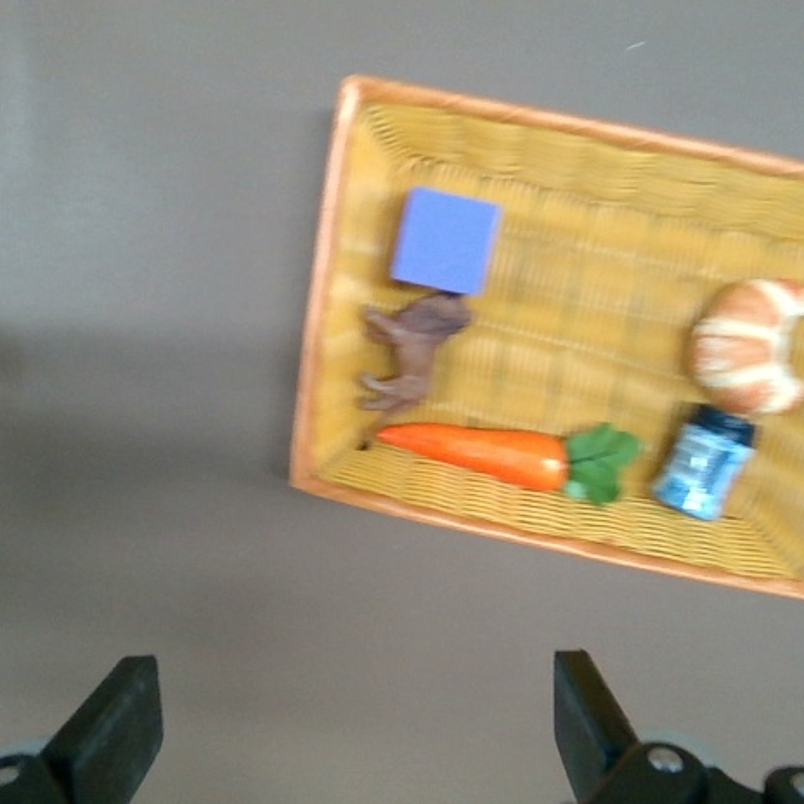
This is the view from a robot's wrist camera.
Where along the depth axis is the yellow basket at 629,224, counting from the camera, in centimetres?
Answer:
49.3 cm, roughly.
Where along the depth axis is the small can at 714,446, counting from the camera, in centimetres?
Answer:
47.5 cm, roughly.
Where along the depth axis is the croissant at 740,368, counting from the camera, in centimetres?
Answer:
46.3 cm, roughly.
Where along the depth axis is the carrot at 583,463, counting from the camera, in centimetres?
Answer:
49.7 cm, roughly.
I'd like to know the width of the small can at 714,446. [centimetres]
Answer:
Around 4.6 cm, I'd say.
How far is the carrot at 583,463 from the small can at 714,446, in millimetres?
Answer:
About 92 mm apart.
